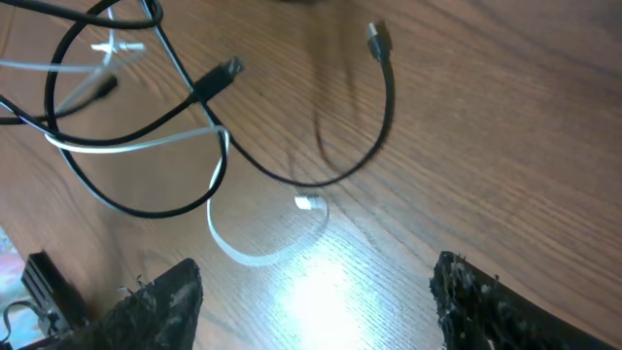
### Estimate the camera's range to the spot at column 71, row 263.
approximately 54.1 cm

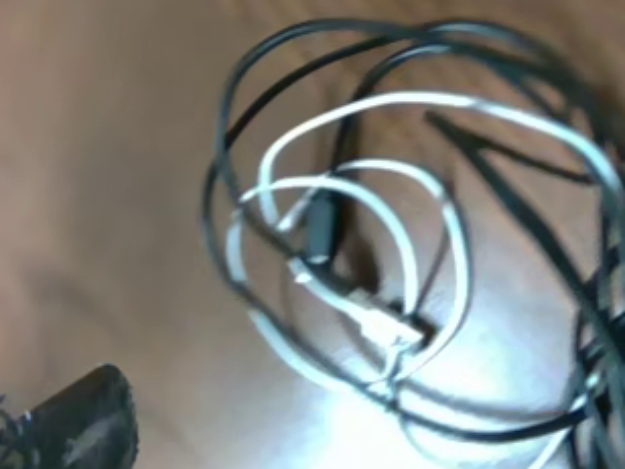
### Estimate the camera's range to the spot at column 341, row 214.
approximately 31.1 cm

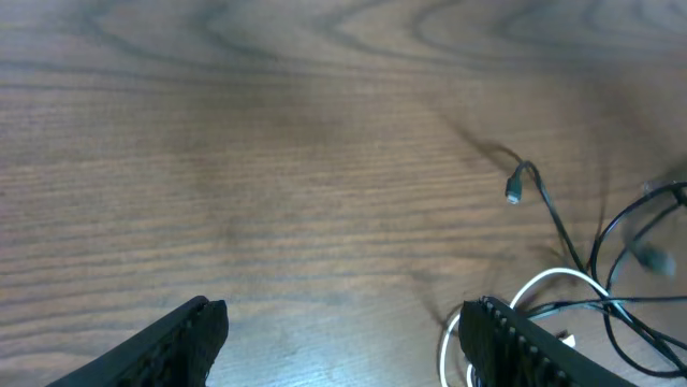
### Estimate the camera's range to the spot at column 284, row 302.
approximately 27.6 cm

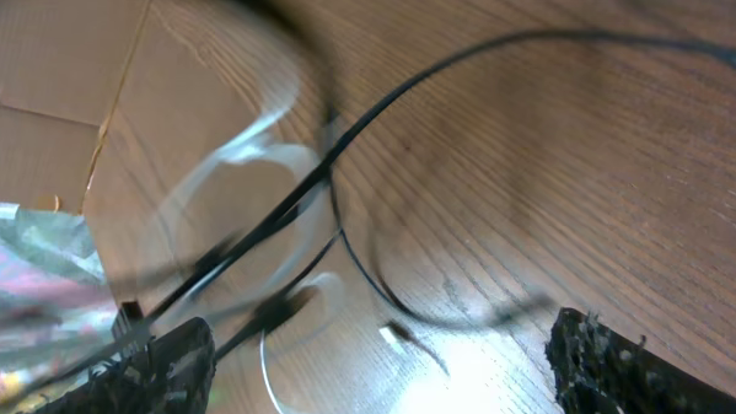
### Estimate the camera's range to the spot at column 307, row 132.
approximately 41.5 cm

